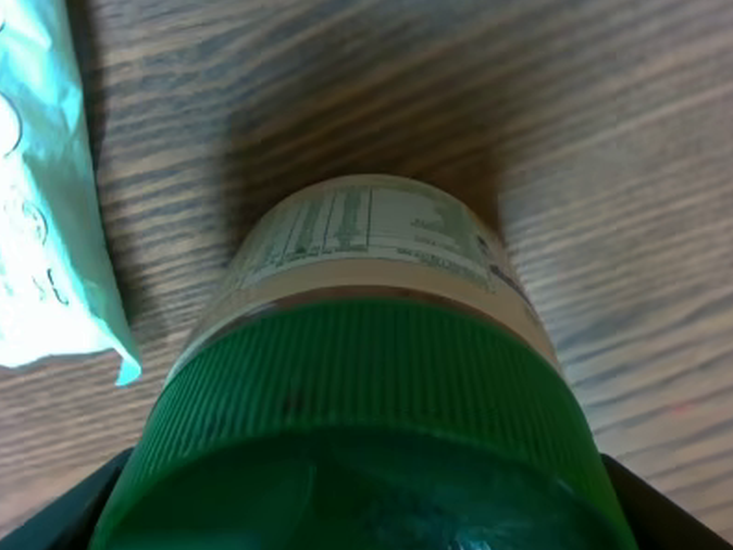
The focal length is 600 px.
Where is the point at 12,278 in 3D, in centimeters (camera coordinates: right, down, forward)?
(-7.2, 0.1, 12.2)

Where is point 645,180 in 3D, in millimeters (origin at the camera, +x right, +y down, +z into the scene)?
(62, -21, 132)

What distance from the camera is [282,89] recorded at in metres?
0.125

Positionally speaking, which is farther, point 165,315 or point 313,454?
point 165,315

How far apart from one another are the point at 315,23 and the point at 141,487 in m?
0.093

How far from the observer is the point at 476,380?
69mm

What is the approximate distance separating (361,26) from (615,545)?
0.329 ft

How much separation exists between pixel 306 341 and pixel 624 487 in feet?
0.152

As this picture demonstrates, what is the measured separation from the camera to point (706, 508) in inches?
6.77

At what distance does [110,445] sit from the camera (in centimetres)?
16.4

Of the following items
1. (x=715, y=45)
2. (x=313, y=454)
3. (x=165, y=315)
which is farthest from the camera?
(x=165, y=315)

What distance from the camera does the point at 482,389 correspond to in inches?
2.69

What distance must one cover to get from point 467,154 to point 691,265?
0.061 meters

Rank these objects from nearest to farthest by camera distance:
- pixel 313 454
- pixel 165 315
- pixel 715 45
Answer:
pixel 313 454
pixel 715 45
pixel 165 315

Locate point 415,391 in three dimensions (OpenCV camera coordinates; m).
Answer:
(0.005, 0.013, 0.065)

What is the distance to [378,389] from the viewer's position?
0.211 feet

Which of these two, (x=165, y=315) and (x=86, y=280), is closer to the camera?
(x=86, y=280)

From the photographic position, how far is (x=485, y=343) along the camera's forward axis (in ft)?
0.253

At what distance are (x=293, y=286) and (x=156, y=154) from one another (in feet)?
0.212

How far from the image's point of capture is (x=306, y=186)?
0.133m

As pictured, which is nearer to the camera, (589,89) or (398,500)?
(398,500)

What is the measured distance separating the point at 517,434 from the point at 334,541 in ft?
0.074

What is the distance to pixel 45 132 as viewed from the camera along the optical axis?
11.0cm
